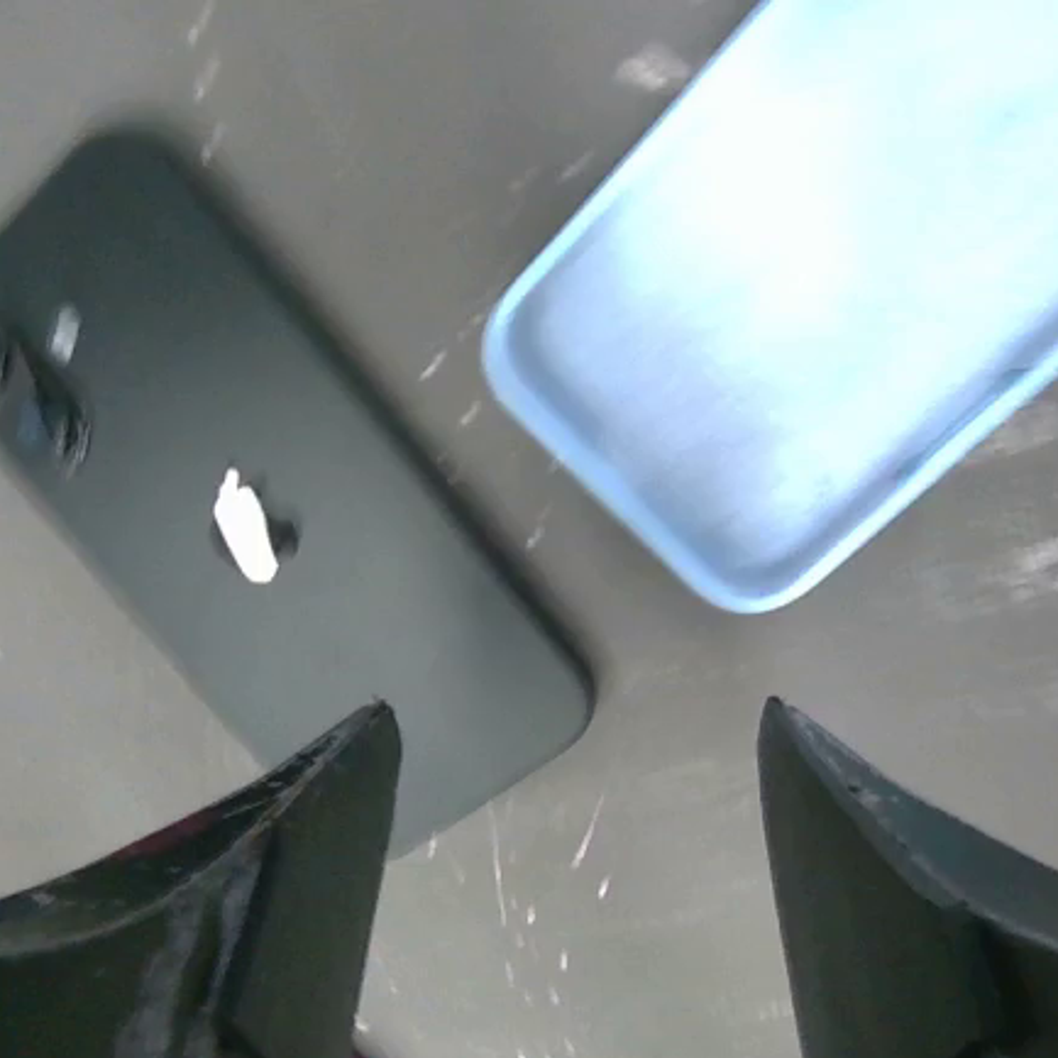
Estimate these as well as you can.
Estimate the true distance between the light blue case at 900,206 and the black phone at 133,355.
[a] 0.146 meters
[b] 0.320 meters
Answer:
a
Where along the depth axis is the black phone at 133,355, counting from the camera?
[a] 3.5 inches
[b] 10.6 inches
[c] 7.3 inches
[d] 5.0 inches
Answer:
c
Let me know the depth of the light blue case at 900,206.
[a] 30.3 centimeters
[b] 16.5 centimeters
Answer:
b
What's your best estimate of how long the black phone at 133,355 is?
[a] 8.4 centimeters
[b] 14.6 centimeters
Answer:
b
